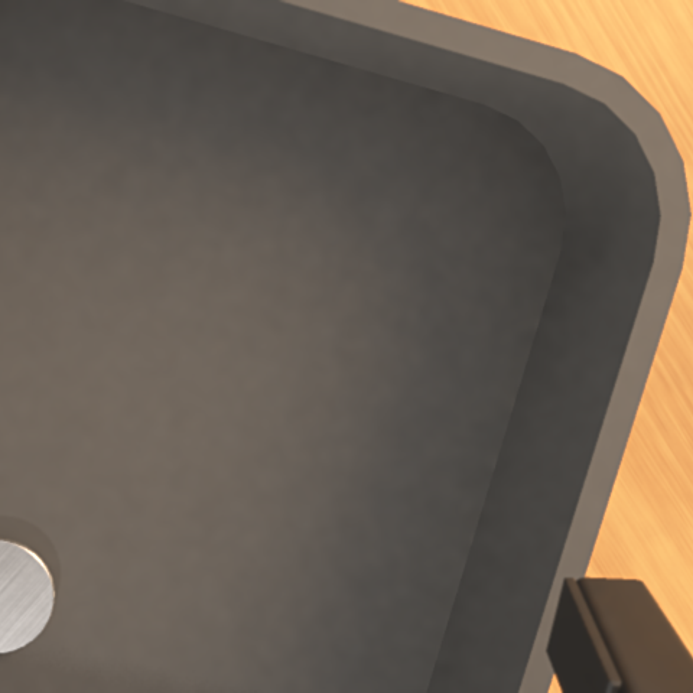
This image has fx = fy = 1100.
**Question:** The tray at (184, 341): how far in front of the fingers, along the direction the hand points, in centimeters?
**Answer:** Estimated 6.7 cm.

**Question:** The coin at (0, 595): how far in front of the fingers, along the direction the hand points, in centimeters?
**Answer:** Estimated 4.7 cm.

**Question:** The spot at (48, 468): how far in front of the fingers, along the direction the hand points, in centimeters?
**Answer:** Estimated 5.8 cm.

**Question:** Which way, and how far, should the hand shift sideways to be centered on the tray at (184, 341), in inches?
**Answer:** Best guess: 0.4 in left.

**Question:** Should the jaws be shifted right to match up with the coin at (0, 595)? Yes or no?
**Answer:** No

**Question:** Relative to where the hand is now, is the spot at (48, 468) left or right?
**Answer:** Left for the spot at (48, 468).

